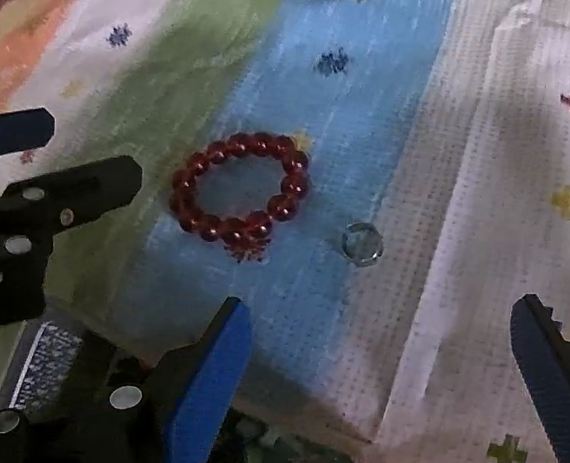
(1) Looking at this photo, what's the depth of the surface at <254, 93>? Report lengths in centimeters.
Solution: About 26.6 cm from the camera.
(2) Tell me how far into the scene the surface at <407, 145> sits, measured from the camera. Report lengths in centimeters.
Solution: Roughly 21.9 cm from the viewpoint.
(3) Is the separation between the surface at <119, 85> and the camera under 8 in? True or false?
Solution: false
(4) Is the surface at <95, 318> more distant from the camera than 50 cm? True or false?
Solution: false
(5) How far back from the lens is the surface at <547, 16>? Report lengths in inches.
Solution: The depth is 8.6 in.
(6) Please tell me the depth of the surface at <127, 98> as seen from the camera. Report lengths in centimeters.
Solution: About 29.3 cm.
